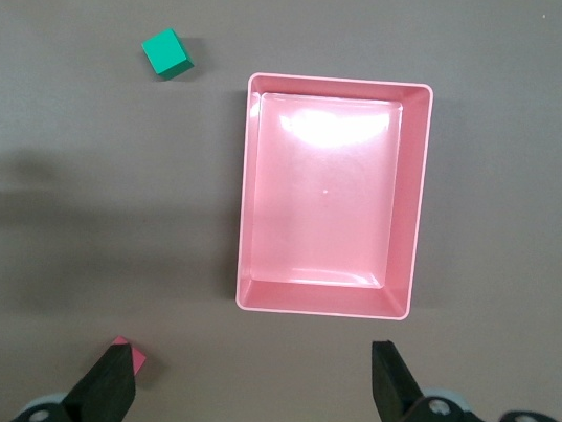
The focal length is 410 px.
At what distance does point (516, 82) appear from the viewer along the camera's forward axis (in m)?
0.606

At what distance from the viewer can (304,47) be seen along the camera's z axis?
60.4cm

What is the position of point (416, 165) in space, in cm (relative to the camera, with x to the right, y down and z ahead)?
(18.7, -6.3, 56.0)

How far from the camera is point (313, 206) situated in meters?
0.643

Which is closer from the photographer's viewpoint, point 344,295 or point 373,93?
point 373,93

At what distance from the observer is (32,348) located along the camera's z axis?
0.686 metres

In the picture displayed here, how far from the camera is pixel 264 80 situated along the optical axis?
54.4cm

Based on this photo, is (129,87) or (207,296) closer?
(129,87)

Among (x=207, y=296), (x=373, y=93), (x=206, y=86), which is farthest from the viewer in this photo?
(x=207, y=296)

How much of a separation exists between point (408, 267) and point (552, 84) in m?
0.360

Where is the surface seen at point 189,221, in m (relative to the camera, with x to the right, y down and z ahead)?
(-0.146, 0.017, 0.649)

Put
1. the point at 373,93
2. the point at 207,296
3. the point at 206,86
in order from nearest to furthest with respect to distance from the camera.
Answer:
the point at 373,93
the point at 206,86
the point at 207,296

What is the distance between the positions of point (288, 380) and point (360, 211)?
1.020ft

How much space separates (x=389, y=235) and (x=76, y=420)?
58.0 centimetres

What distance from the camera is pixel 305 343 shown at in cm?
67.7

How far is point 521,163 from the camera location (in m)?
0.625

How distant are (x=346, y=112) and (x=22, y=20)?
51.6 centimetres

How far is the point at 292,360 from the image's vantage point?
68.2 centimetres

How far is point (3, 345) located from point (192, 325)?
0.326 m

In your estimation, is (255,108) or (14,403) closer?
(255,108)

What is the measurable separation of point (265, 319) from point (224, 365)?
108 millimetres

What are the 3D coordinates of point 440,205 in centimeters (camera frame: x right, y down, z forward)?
(25.1, -0.8, 63.8)

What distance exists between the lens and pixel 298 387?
68.9 cm
